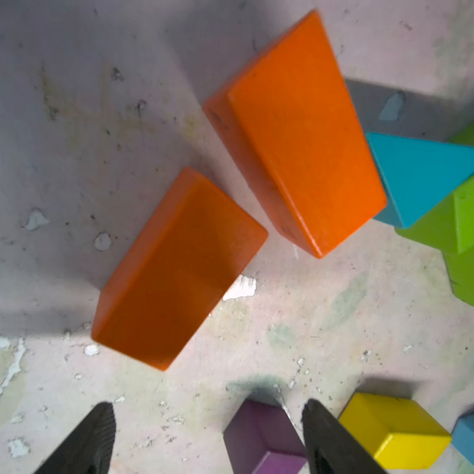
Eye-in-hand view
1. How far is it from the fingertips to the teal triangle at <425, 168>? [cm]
Something like 10.5 cm.
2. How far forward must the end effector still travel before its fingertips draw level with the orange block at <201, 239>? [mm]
Approx. 9 mm.
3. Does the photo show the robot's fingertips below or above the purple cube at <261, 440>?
In the photo, the robot's fingertips are above the purple cube at <261, 440>.
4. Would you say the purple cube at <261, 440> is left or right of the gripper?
The purple cube at <261, 440>? right.
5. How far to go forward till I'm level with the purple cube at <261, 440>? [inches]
About 0.6 in, forward only.
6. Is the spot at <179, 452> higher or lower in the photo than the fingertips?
In the photo, the spot at <179, 452> appears lower than the fingertips.
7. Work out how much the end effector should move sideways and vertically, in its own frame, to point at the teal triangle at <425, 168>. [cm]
It's 7.3 cm to the right and 7.0 cm up in the gripper's frame.
